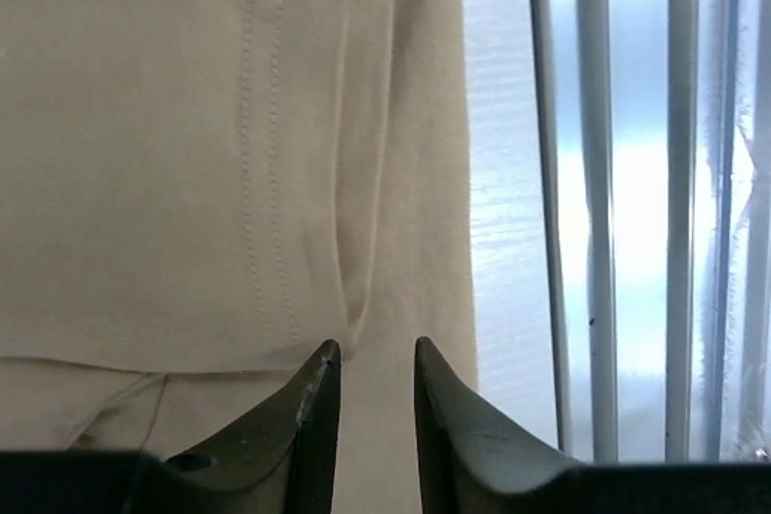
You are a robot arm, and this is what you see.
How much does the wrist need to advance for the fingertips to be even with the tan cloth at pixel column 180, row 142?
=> 3.8 cm
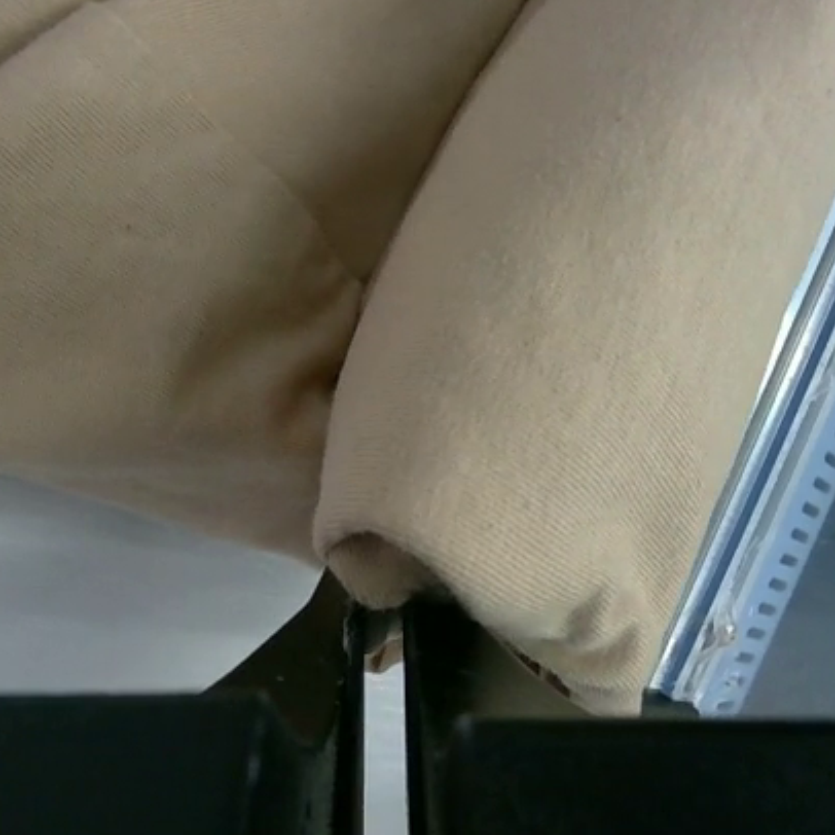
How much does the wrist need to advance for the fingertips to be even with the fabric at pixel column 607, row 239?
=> 2.2 cm
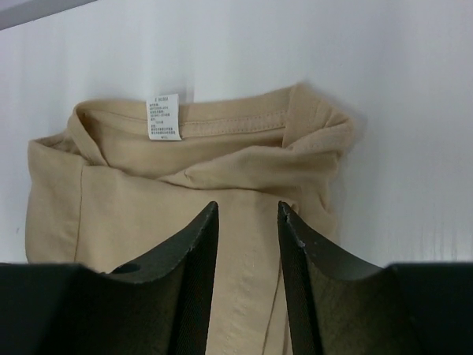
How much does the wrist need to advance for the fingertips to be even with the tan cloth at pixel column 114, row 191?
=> 7.0 cm
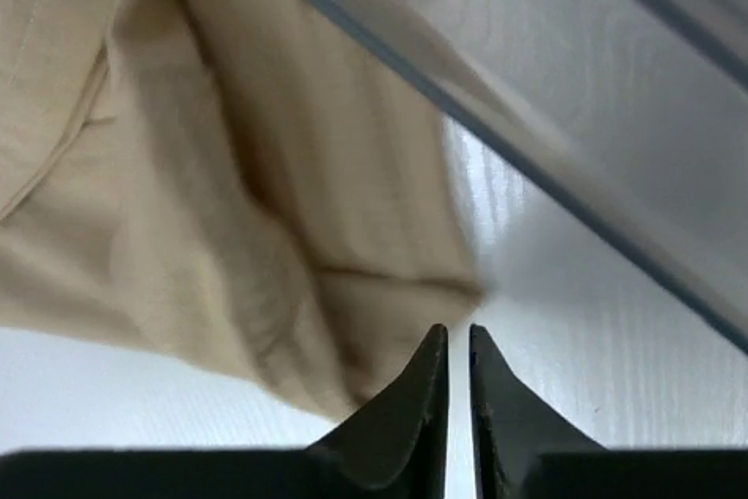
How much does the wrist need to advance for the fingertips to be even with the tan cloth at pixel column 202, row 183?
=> 3.4 cm
